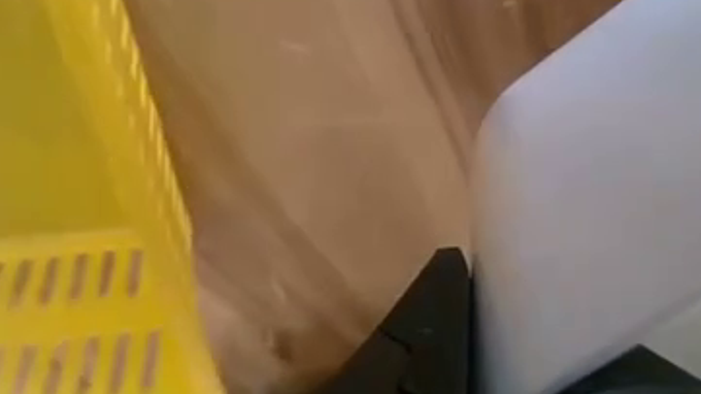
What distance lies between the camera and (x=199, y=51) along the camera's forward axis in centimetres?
14.8

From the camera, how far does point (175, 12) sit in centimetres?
14.2

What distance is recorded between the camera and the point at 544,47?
15.4cm

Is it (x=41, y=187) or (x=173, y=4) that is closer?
(x=173, y=4)

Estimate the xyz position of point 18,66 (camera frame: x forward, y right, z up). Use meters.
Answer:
(0.145, -0.073, 0.029)

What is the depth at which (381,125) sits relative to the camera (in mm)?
166

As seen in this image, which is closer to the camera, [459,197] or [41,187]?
[41,187]

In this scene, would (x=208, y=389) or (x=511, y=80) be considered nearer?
(x=208, y=389)

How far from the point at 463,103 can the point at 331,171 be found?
0.041 metres

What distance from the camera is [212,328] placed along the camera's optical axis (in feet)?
0.715

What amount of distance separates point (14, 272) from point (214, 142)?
61 mm

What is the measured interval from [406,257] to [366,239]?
16mm

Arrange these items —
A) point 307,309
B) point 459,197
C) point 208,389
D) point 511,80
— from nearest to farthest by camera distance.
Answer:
1. point 208,389
2. point 511,80
3. point 459,197
4. point 307,309

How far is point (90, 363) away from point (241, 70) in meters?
0.077

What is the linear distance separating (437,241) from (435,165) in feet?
0.103

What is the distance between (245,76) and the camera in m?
0.154

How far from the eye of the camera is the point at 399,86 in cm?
15.9

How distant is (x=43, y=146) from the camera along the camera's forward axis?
158mm

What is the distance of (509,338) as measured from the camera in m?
0.080

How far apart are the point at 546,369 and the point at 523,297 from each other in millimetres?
18

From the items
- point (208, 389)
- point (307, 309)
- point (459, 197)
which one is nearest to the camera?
point (208, 389)

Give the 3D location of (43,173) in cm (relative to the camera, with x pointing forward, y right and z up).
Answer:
(16.3, -7.5, 0.6)

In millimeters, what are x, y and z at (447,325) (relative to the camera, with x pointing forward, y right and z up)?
(75, 12, -15)
